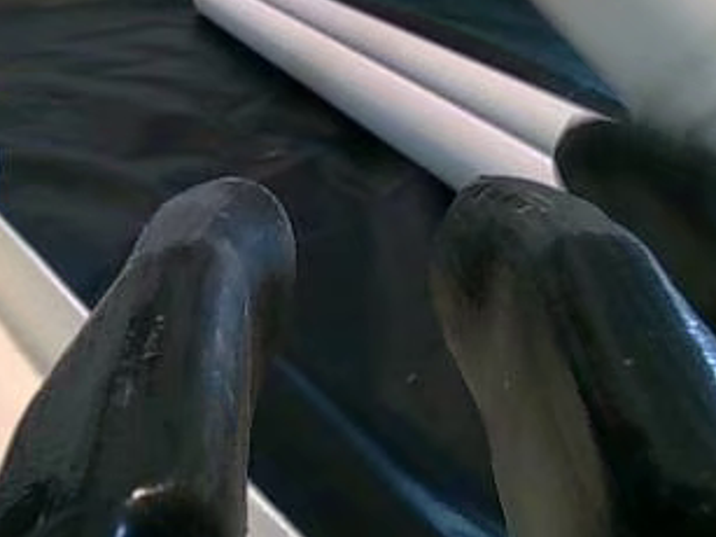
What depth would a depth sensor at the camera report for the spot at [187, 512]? about 6.0cm
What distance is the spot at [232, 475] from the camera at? about 6.5cm
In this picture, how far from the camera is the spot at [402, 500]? about 27.4cm
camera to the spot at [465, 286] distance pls about 9.6cm
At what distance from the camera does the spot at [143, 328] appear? about 7.0cm
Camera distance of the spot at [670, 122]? about 18.2cm
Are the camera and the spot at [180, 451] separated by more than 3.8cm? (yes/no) yes
